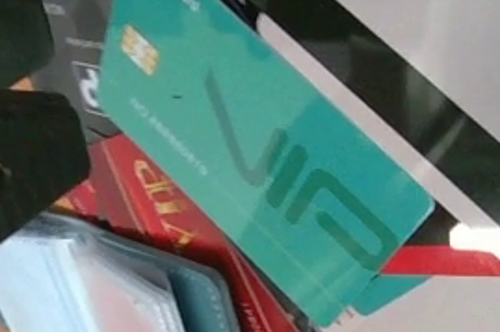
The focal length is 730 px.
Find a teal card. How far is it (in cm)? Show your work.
Pixel: (268, 158)
Edge pixels: (114, 2), (380, 267)
Size in pixels = √((380 - 114)² + (267 - 2)²) = 375 px
True size ≈ 8.5 cm
Depth = focal length × true size / size in pixels = 730 × 8.5 / 375 = 16.5 cm
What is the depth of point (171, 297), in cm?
19.8
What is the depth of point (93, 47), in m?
0.188
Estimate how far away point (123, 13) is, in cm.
16.8
